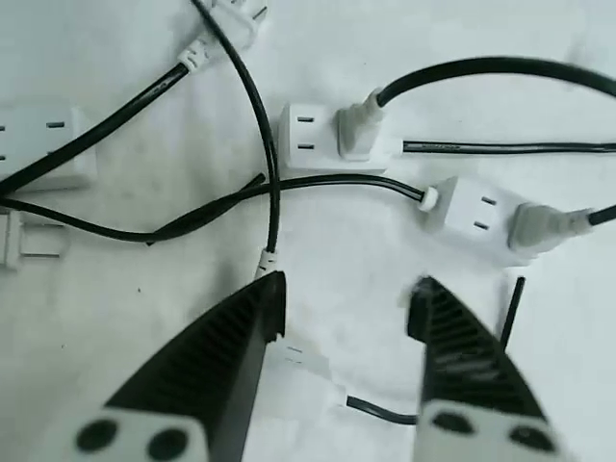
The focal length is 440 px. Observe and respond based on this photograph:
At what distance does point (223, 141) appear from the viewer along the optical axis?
19.7 centimetres

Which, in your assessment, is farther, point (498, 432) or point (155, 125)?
point (155, 125)

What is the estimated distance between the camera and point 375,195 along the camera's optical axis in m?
0.20

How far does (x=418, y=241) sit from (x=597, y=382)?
0.11m

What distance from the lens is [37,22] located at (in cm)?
19.3

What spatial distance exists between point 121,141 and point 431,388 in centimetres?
16.3

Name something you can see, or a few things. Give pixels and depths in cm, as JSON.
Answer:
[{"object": "white plug", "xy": [358, 123], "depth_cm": 16.3}]

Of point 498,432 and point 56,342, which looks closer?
point 498,432

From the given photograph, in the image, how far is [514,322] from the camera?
8.17 inches

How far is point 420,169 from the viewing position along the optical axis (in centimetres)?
20.8

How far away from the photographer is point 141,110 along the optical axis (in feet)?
0.64

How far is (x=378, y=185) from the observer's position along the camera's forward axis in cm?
19.8

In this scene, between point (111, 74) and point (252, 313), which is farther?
point (111, 74)

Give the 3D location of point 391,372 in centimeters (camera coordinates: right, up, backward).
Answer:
(4.0, -6.6, -19.8)

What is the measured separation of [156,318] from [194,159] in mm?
71

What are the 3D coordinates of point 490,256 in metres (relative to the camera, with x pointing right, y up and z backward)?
(0.085, -0.014, -0.200)

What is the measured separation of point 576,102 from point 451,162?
7.6 centimetres

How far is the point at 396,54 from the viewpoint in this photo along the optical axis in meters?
0.21
